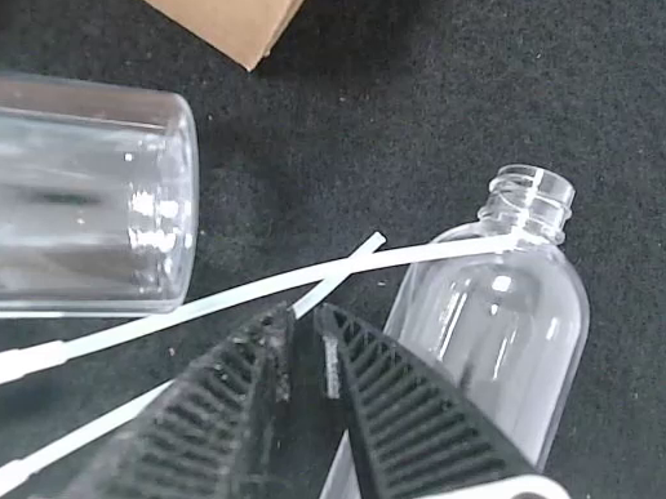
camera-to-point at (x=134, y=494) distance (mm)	84
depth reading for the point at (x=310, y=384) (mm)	138
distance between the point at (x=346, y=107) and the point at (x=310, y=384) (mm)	71
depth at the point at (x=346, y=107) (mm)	153
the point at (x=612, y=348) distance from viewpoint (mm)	165
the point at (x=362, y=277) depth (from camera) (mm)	153
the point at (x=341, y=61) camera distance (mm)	153
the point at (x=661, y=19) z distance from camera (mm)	174
